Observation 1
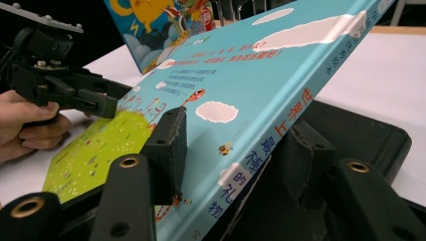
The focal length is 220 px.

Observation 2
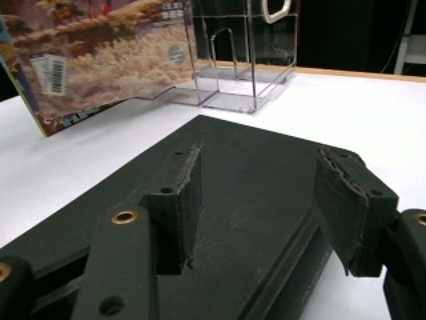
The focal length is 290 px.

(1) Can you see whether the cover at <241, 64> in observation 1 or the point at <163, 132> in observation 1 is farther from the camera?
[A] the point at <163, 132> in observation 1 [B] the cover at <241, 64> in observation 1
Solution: [B] the cover at <241, 64> in observation 1
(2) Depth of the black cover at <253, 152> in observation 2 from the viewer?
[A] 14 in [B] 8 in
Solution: [B] 8 in
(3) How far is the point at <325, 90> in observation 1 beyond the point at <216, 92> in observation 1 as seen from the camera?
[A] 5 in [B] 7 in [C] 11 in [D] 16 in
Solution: [A] 5 in
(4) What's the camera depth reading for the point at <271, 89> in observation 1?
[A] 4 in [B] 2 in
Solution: [A] 4 in
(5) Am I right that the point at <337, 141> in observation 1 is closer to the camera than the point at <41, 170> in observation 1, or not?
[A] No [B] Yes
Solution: [B] Yes
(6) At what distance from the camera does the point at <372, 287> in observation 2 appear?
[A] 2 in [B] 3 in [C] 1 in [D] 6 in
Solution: [D] 6 in
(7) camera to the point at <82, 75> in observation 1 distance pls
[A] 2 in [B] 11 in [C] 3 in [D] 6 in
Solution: [B] 11 in
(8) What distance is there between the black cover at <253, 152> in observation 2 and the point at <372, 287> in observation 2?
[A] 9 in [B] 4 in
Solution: [B] 4 in
